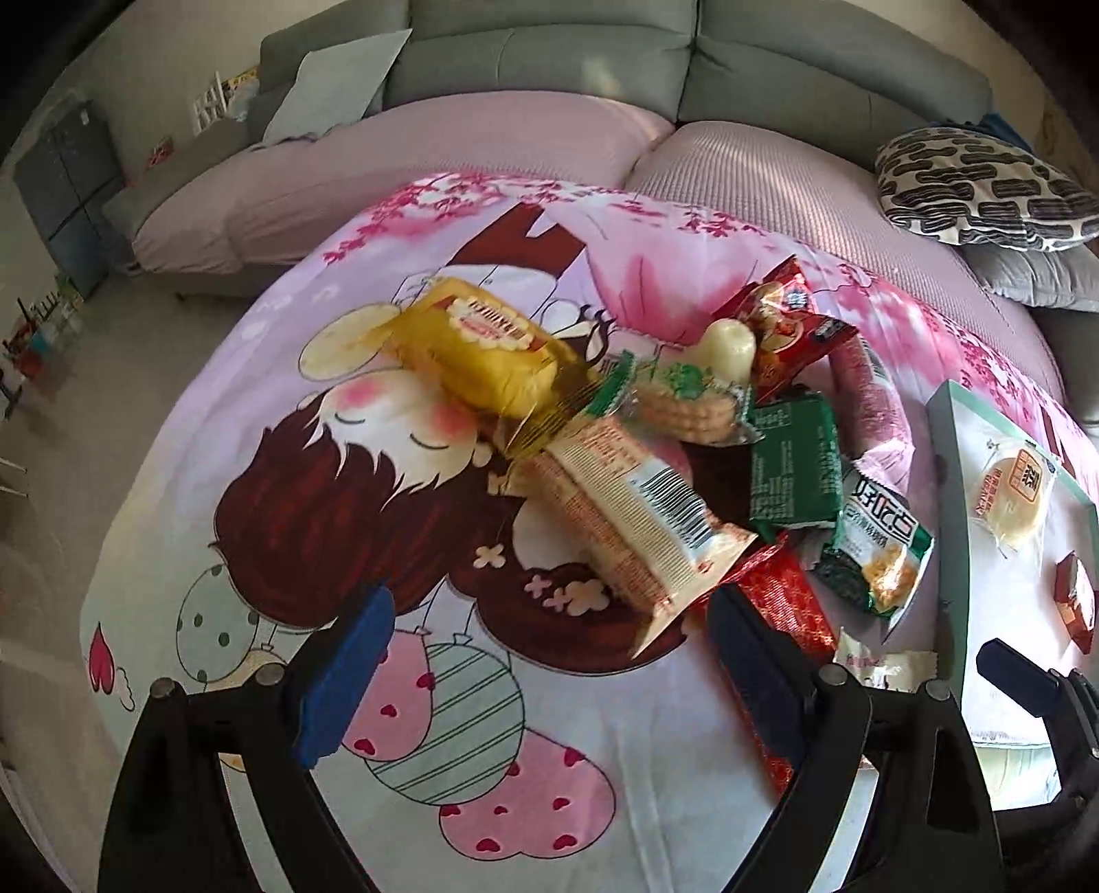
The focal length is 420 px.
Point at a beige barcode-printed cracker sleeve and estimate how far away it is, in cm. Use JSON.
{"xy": [639, 523], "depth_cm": 14.4}
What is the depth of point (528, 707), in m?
0.14
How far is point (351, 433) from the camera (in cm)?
20.0
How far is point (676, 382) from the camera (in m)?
0.18
